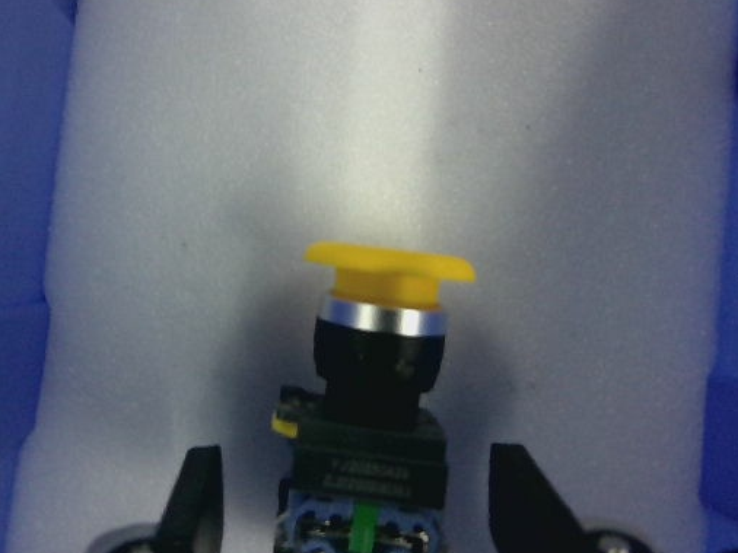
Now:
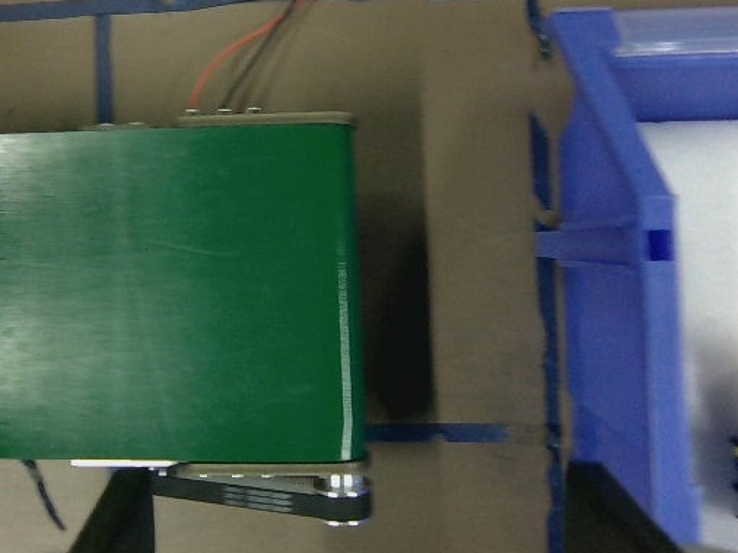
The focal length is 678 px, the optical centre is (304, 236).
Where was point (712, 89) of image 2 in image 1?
out of view
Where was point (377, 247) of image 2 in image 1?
out of view
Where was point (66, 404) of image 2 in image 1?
out of view
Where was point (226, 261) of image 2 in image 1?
out of view
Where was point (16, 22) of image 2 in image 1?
out of view
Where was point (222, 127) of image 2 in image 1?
out of view
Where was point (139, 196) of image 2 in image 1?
out of view
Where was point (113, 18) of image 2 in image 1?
out of view
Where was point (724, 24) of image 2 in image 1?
out of view
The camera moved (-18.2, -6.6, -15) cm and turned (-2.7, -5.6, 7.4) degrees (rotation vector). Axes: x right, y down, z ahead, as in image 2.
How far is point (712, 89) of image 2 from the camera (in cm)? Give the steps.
In image 1: out of view, so can't triangulate
Estimated depth ≈ 30.8 cm
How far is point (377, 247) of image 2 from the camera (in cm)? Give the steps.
In image 1: out of view, so can't triangulate
Estimated depth ≈ 36.9 cm
